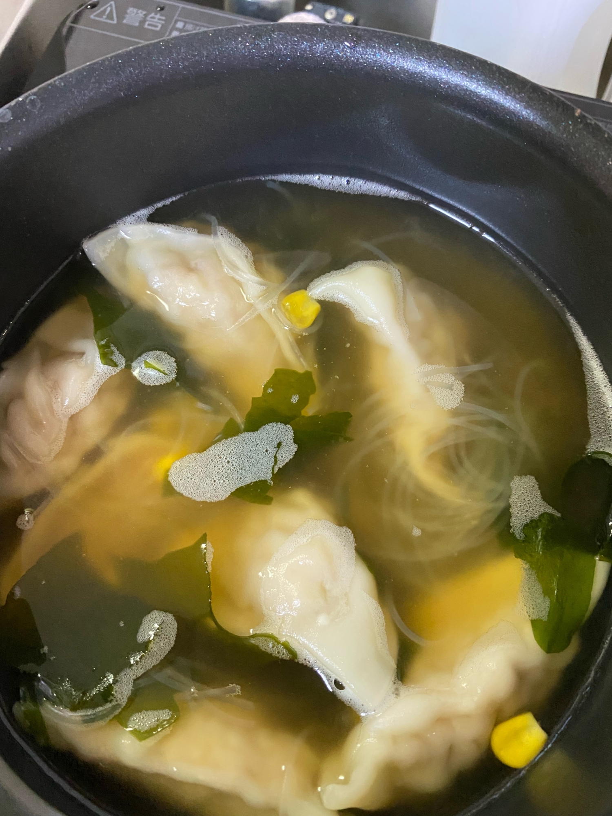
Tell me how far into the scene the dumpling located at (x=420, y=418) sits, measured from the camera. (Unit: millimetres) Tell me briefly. Estimated at 199mm.
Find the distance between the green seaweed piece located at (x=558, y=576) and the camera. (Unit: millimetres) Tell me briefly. Estimated at 181mm.
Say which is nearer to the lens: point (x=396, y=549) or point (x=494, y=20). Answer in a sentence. That would be point (x=396, y=549).
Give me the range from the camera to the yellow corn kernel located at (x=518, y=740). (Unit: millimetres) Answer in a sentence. It's roughly 174mm from the lens.
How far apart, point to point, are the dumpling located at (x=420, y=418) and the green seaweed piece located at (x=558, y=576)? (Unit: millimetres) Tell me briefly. Around 48mm, point to point.
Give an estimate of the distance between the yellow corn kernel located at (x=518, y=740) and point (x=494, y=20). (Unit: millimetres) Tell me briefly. Just about 176mm.
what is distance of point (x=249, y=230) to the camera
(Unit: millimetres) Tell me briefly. Somewhere near 218mm.
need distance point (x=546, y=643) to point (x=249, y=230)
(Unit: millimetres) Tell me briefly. Around 125mm.
